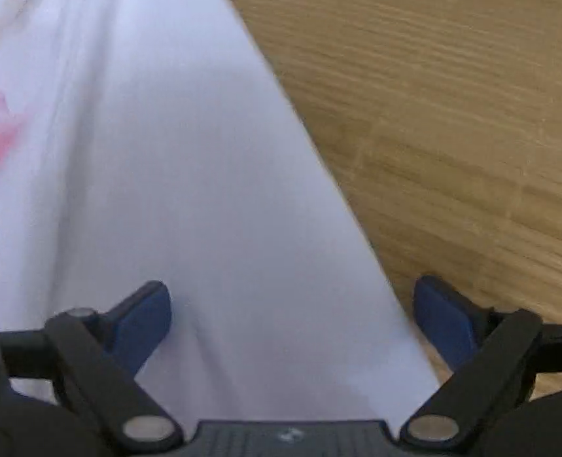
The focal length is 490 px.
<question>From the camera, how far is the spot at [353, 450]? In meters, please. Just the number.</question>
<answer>0.059</answer>
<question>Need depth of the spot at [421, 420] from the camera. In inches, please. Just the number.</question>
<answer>2.5</answer>
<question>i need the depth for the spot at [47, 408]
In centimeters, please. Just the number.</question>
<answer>6.4</answer>
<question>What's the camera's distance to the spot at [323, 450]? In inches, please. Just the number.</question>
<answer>2.3</answer>
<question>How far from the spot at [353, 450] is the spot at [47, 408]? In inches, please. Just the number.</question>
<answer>1.8</answer>
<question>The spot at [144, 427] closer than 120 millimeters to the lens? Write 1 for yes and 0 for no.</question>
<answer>1</answer>
